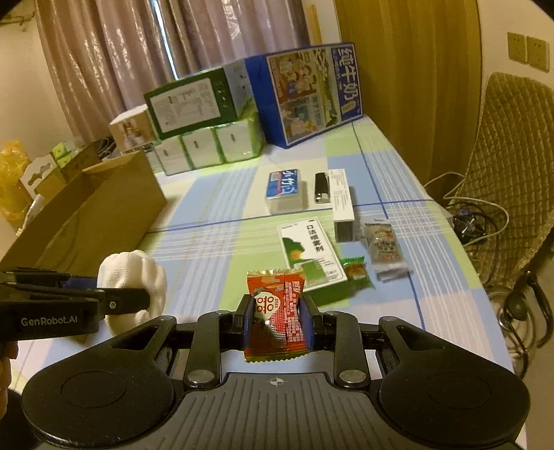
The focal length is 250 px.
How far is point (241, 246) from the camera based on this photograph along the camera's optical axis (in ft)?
1.22

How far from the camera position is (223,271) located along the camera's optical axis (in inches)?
13.52

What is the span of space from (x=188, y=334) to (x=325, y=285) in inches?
7.35

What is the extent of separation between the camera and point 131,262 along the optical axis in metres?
0.18

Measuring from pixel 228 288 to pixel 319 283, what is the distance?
0.12m

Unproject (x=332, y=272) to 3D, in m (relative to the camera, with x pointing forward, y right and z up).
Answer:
(0.264, 0.059, -0.034)

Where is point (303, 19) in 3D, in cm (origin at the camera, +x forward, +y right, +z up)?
(104.6, 15.0, 122.5)

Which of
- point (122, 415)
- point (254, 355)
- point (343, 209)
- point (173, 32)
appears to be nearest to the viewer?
point (122, 415)

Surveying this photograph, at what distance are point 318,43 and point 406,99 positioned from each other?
1.546 ft

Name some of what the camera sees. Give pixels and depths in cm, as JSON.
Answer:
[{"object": "small green-wrapped sweet", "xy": [355, 272], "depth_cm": 28.1}, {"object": "blue label", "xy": [285, 189], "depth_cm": 39.8}, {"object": "large blue milk carton", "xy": [308, 97], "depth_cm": 53.7}, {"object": "red-orange foil snack packet", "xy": [275, 312], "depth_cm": 14.2}, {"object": "long white carton", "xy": [341, 204], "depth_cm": 33.4}, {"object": "black lighter", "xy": [321, 187], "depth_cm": 42.7}]

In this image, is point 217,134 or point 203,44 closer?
point 217,134

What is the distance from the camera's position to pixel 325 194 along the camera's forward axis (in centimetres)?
41.0

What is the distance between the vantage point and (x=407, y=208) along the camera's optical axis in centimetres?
35.9

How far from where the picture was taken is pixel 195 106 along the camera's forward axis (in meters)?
0.49

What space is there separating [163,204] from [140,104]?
1393 mm

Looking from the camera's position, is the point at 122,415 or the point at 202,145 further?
the point at 202,145

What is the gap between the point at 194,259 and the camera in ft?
1.22

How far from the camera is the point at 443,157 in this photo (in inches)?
30.39
